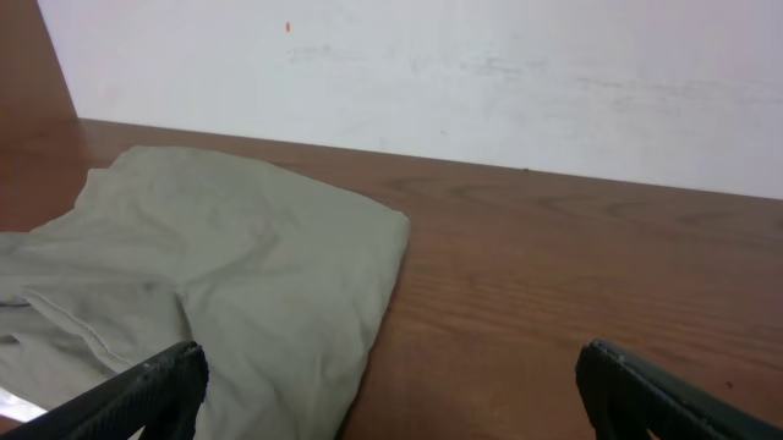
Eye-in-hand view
Question: Lateral offset, tool tip to the white cloth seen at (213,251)? Give it in millimetres. No need to be exact.
Answer: Left by 134 mm.

Question: Tell me whether the jaws would still fall short of the white cloth once pushed 270 mm along their axis.
Answer: No.

